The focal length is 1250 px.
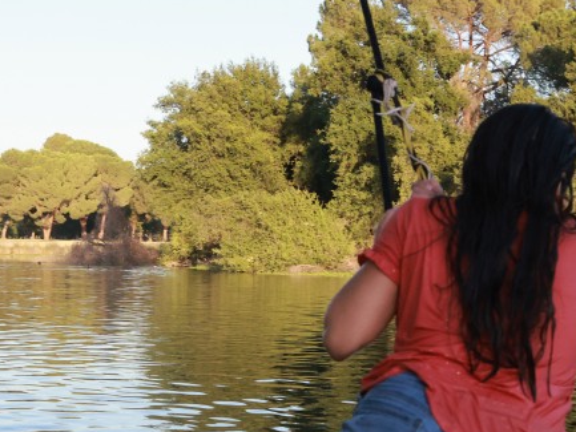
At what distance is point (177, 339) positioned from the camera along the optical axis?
83.3 feet

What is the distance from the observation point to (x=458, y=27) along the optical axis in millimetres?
77358

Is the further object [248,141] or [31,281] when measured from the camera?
[248,141]

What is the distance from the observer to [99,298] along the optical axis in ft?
132

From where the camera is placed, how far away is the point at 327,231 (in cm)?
6398

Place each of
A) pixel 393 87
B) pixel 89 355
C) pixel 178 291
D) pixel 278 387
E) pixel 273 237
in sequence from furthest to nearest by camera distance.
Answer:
pixel 273 237 > pixel 178 291 > pixel 89 355 > pixel 278 387 > pixel 393 87

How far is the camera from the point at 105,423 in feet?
46.8

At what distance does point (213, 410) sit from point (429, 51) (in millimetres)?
49124

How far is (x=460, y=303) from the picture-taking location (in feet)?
10.5

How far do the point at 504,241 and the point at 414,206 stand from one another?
26 centimetres

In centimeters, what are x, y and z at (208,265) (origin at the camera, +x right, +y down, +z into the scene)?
(-465, 287, 7359)

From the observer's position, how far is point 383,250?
10.9 ft

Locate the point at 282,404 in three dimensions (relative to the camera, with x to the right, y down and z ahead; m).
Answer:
(-0.06, 2.44, 16.19)

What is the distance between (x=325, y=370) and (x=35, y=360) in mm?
4927

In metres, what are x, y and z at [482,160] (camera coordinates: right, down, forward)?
(0.49, -0.14, 3.34)

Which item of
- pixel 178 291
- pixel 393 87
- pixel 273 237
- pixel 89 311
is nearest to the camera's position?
pixel 393 87

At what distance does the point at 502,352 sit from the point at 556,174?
1.64ft

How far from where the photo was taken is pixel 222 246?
67.7 metres

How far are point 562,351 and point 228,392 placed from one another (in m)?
14.1

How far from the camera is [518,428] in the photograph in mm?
3186

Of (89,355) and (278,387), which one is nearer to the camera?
(278,387)

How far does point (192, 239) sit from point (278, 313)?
1476 inches
